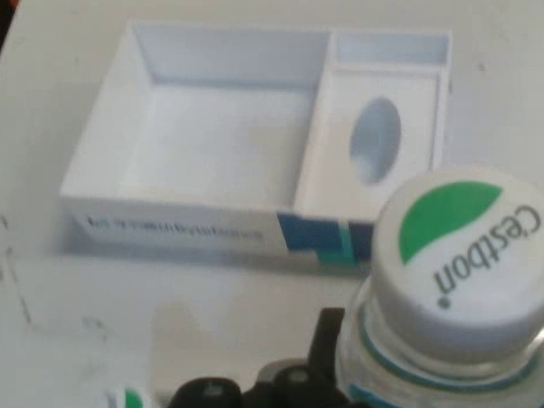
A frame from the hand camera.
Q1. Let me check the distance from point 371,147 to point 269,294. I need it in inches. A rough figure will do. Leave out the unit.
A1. 6

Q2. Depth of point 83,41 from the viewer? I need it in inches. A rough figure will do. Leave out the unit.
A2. 30

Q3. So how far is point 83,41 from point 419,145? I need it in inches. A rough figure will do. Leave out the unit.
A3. 16

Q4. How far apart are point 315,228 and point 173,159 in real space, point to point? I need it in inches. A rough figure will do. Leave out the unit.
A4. 7

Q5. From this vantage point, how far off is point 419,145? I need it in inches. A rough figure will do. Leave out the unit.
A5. 22

